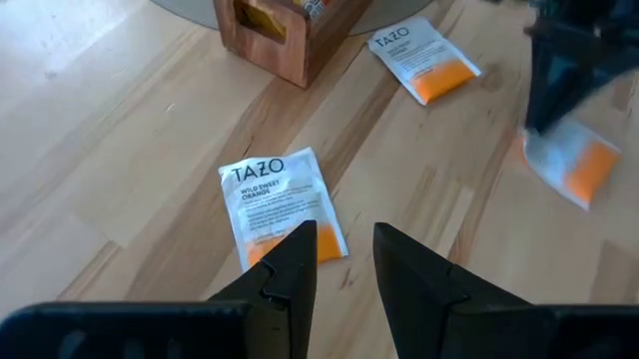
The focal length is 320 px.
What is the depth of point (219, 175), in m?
0.22
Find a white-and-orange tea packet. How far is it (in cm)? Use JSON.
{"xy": [571, 156], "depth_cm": 25.2}
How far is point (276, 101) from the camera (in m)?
0.25
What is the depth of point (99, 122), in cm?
22.8
